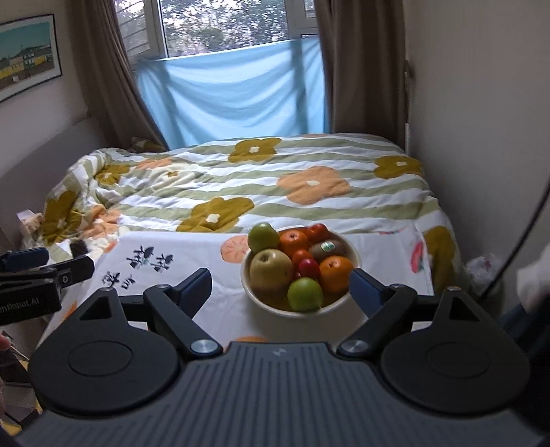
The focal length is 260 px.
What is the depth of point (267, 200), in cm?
95.9
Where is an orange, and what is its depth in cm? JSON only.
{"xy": [337, 269], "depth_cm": 37.3}
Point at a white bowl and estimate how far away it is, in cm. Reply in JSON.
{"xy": [352, 255], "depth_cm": 42.4}
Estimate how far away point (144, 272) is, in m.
0.477
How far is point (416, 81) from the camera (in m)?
1.120
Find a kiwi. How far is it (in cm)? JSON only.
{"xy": [331, 247], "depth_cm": 42.7}
